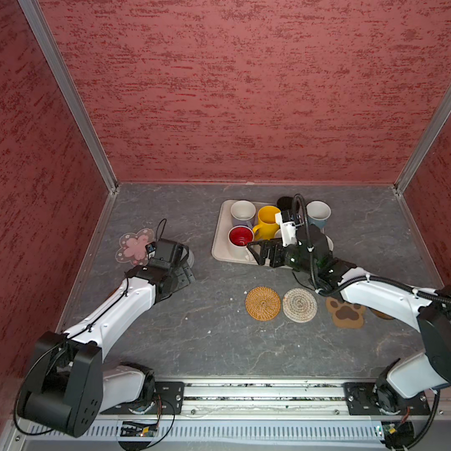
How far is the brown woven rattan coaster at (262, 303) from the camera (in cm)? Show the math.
Opposite edges: (250, 291), (275, 315)
True size: about 10.2 cm
Size in the image = sqrt((275 - 250)^2 + (315 - 291)^2) = 35 px
Focal length: about 300 px
Distance = focal length * true size / size in the image = 300 * 10.2 / 35 = 87.4 cm
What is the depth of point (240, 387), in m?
0.786
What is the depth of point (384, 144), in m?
1.114
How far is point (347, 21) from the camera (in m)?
0.795
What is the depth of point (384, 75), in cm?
91.0
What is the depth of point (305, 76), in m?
0.909
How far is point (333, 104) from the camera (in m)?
0.986
